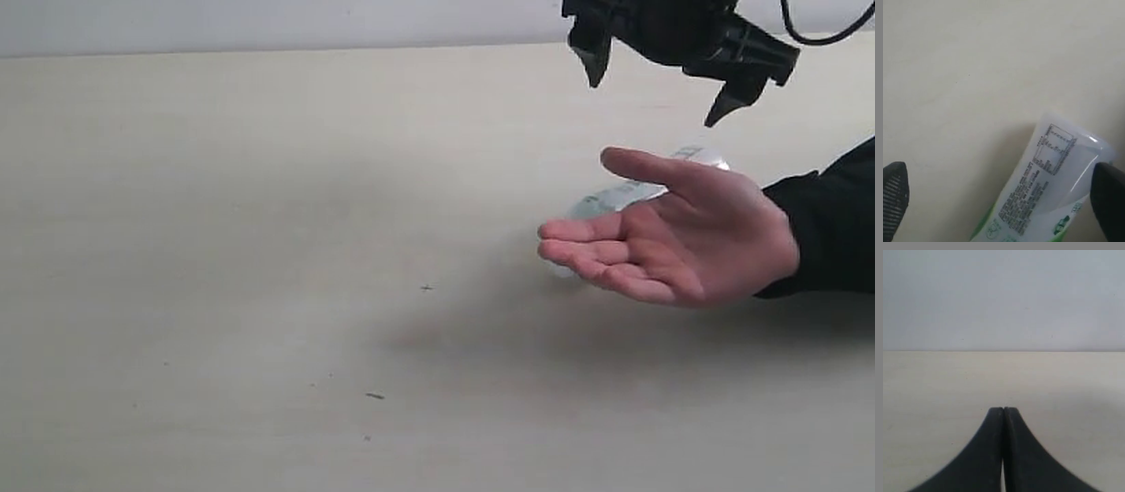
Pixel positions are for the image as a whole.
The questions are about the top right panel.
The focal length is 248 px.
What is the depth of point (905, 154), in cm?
25.9
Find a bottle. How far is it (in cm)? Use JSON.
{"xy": [1050, 186], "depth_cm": 18.2}
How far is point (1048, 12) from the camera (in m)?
0.248
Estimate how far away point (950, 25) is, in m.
0.257
